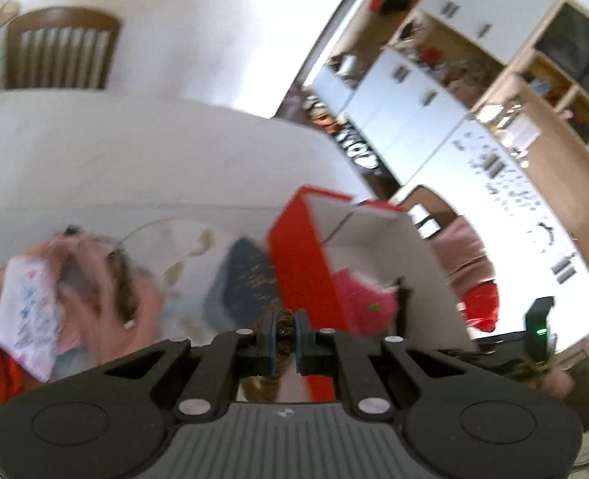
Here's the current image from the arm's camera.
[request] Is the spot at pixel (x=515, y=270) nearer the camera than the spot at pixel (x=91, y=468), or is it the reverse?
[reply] The spot at pixel (x=91, y=468)
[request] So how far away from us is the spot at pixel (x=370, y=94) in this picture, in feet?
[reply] Around 8.0ft
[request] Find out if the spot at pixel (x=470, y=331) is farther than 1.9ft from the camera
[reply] No
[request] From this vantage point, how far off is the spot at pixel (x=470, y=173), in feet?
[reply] Around 5.9ft
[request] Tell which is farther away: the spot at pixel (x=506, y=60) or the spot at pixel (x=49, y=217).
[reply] The spot at pixel (x=506, y=60)
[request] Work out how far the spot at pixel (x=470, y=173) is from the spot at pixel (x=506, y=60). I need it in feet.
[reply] Around 2.9ft
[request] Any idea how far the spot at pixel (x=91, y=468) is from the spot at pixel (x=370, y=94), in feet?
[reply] Around 9.2ft
